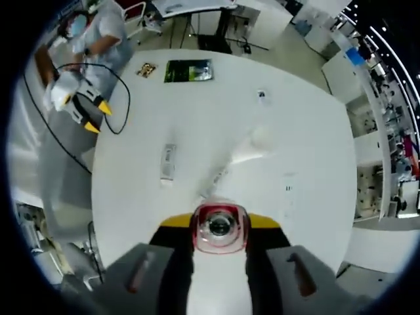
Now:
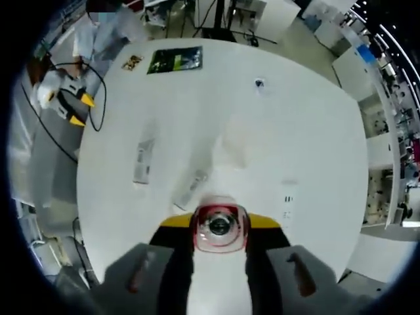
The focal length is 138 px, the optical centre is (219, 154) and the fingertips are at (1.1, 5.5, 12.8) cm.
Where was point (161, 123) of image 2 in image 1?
[182, 129]
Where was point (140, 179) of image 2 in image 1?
[168, 176]
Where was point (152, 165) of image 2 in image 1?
[176, 164]
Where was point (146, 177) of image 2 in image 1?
[173, 175]
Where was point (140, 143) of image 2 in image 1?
[167, 144]
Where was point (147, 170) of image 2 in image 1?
[173, 169]
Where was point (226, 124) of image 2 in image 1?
[237, 129]
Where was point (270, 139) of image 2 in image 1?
[272, 141]
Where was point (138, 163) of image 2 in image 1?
[166, 162]
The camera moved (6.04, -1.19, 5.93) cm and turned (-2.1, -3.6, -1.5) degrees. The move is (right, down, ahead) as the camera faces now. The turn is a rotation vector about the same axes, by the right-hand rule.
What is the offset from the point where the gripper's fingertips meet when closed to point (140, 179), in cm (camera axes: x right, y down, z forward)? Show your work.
In image 1: (168, 176)
Lens distortion: too large to triangulate
Depth by eye ≈ 23.6 cm
Right of the camera ≈ -15.6 cm
Down from the camera ≈ 5.0 cm
Offset = (right, down, depth) - fingertips = (-15.6, 5.0, 23.6) - (1.1, 5.5, 12.8) = (-16.7, -0.5, 10.8) cm
Between the fingers? no
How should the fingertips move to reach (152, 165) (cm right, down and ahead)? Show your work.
In image 1: (176, 164)
Lens distortion: too large to triangulate
Depth by eye ≈ 27.1 cm
Right of the camera ≈ -14.3 cm
Down from the camera ≈ 2.3 cm
Offset = (right, down, depth) - fingertips = (-14.3, 2.3, 27.1) - (1.1, 5.5, 12.8) = (-15.4, -3.2, 14.3) cm
Between the fingers? no
